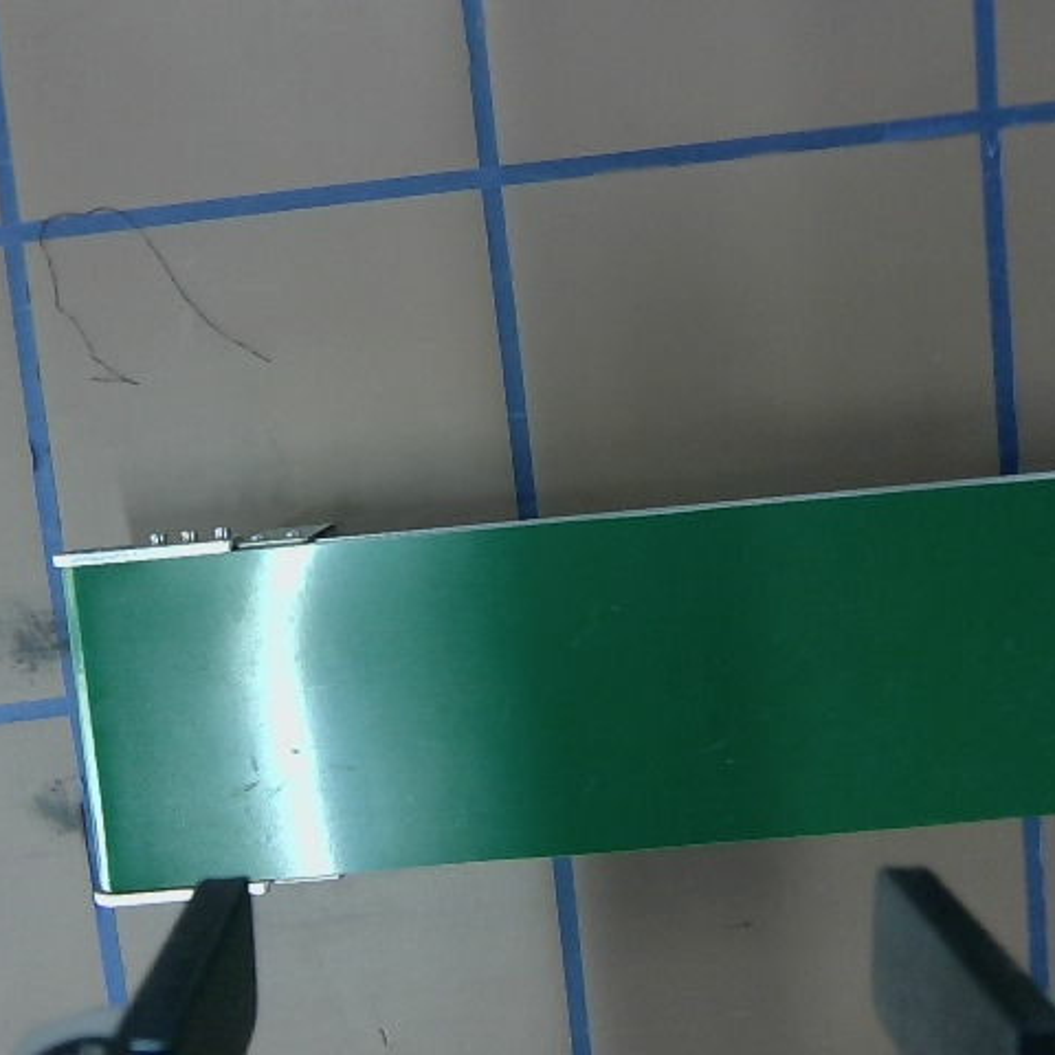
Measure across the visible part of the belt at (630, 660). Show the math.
Actual span: about 14.9 cm
Opposite edges: (616, 515), (648, 847)
Span in the image = sqrt((648 - 616)^2 + (847 - 515)^2) = 334 px
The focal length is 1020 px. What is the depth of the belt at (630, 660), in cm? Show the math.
Distance = focal length * actual span / span in the image = 1020 * 14.9 / 334 = 45.5 cm
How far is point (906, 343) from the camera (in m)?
0.502
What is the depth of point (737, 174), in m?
0.497
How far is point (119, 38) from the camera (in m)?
0.498
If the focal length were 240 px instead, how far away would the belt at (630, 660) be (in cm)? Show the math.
Distance = focal length * actual span / span in the image = 240 * 14.9 / 334 = 10.7 cm
